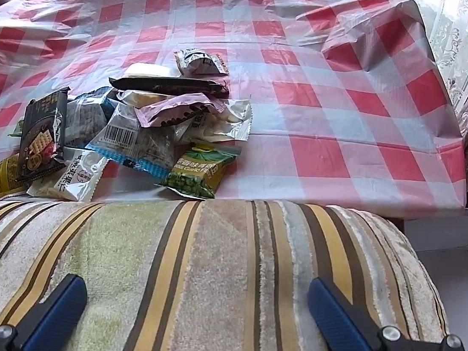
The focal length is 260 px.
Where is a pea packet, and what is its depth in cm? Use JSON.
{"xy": [196, 174], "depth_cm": 21.0}
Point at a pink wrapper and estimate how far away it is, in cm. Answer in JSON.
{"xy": [173, 110], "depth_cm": 22.6}
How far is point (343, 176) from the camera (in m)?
0.224
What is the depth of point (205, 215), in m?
0.150
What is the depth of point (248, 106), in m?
0.249
